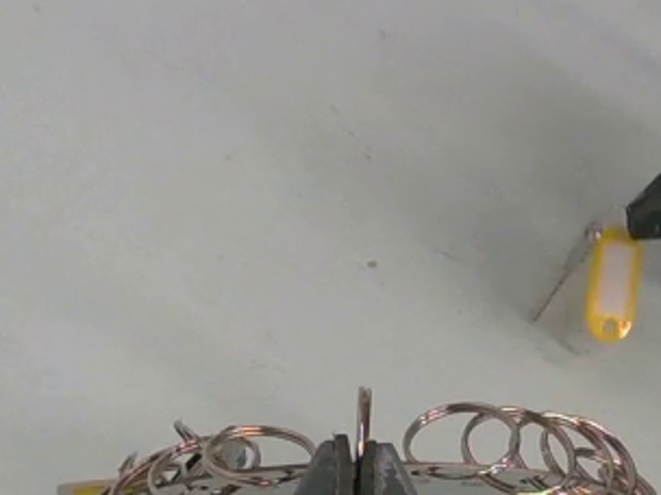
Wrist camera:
Operator: Please report the distance between the lens and the point at [599, 74]. In inches, please. Number only.
Robot: 17.7
Operator: Please report the distance between the lens and the point at [599, 485]. In inches, please. Number only.
Robot: 6.6
Operator: Please report the distance between the lens and the point at [20, 20]. In inches, please. Number only.
Robot: 17.6
Operator: Please report the distance between the lens and the point at [496, 57]. In inches, please. Number only.
Robot: 17.7
